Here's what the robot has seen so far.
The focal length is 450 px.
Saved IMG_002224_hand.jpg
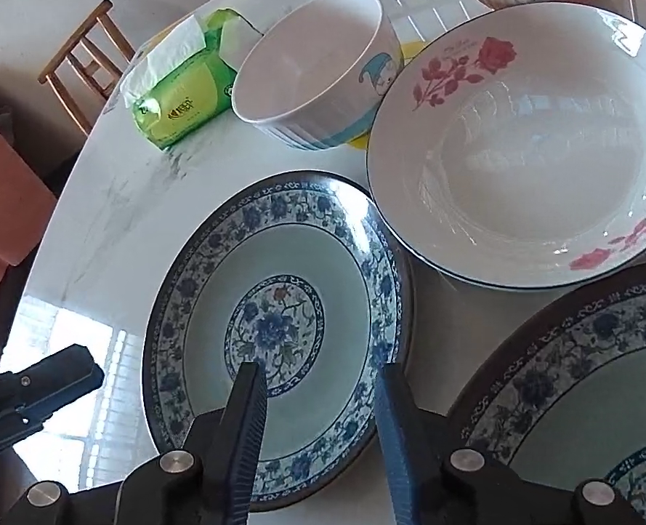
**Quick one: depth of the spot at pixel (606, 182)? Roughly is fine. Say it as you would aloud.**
seven inches

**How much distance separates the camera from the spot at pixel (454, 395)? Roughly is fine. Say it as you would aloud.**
seven inches

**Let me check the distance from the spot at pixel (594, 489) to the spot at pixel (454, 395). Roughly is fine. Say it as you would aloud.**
five inches

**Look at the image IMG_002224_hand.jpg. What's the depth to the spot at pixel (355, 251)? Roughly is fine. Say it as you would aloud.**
nine inches

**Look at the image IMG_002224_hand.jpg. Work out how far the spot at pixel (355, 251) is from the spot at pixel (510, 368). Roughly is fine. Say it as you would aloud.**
four inches

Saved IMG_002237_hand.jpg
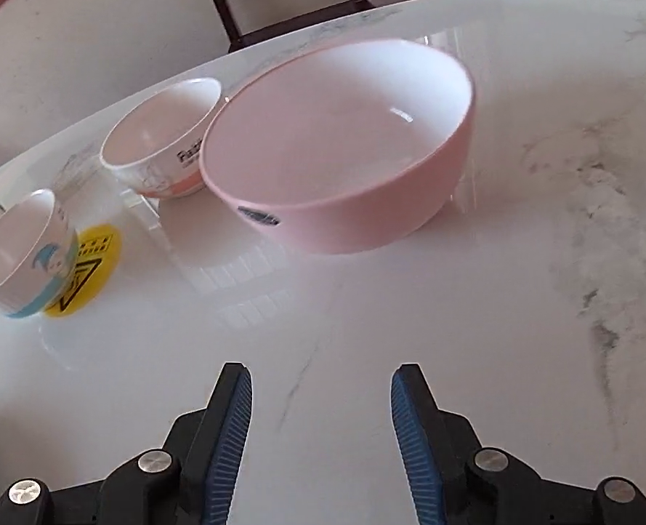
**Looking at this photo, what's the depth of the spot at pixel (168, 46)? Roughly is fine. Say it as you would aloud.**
forty inches

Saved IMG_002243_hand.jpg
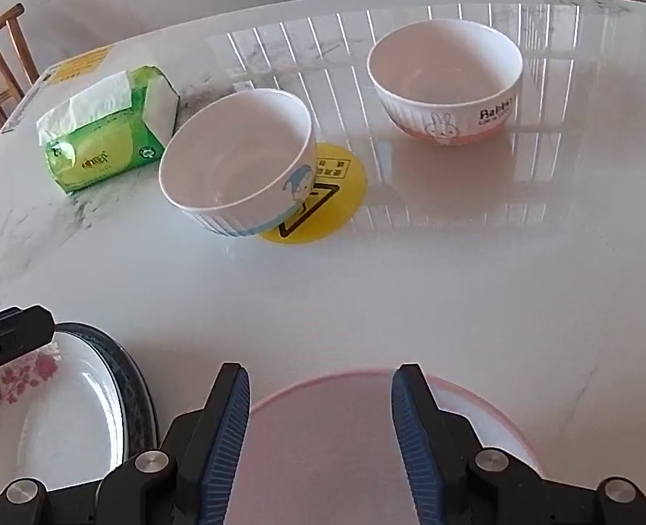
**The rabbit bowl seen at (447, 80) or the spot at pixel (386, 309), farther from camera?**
the rabbit bowl seen at (447, 80)

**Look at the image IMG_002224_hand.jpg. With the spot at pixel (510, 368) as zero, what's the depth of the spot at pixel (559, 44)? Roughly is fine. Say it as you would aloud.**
two inches

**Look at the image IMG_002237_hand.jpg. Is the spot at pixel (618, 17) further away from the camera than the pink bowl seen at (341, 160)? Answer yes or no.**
yes

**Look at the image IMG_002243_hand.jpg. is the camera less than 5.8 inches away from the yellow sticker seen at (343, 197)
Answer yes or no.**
no

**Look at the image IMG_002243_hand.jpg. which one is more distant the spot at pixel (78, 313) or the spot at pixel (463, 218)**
the spot at pixel (78, 313)

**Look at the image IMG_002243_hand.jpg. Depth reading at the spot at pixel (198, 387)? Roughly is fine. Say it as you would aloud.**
eleven inches

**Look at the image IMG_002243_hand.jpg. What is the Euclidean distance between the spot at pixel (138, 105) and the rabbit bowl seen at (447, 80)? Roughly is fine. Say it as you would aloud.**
eleven inches

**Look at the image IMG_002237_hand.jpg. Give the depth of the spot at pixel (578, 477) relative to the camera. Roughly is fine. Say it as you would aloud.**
six inches

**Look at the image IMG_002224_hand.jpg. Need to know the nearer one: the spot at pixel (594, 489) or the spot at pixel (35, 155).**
the spot at pixel (594, 489)

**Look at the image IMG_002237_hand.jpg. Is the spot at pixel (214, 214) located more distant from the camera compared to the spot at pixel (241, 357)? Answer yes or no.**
yes

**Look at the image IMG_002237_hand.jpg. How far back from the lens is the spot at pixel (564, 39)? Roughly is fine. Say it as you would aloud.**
fourteen inches

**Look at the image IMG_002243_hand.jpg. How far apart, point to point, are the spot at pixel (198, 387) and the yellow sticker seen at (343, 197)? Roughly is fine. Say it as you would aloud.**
seven inches

